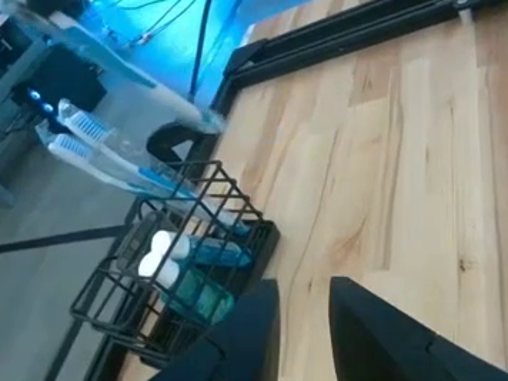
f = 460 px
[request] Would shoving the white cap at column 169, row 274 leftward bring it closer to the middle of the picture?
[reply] No.
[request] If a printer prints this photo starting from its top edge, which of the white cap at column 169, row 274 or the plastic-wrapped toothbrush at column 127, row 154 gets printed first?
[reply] The plastic-wrapped toothbrush.
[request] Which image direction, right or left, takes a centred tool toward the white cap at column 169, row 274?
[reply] Left.
